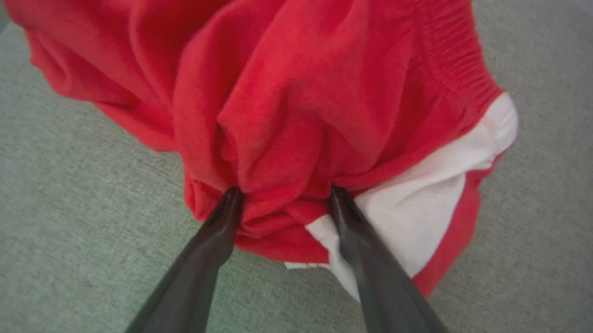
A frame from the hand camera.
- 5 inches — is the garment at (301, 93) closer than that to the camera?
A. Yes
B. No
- A
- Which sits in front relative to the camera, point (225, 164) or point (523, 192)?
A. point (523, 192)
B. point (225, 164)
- B
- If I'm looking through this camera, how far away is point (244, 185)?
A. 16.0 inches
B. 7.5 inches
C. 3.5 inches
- C
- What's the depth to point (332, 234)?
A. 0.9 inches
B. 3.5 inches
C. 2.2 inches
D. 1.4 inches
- B
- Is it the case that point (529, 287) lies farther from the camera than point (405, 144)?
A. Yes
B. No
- A
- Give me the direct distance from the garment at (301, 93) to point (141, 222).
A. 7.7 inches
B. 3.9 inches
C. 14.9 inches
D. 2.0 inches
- B
